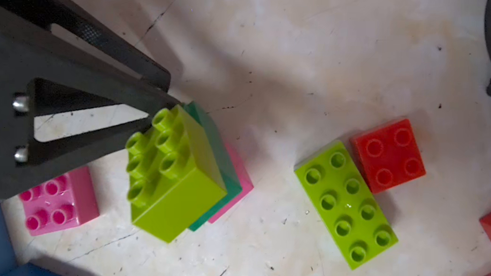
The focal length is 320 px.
what sideways direction should the red four-stud block seen at (387, 150) move in to be centred in the image horizontally?
[A] left [B] right
[A] left
Does the width of the red four-stud block seen at (387, 150) fall short of 0.06 m?
[A] No [B] Yes
[B] Yes
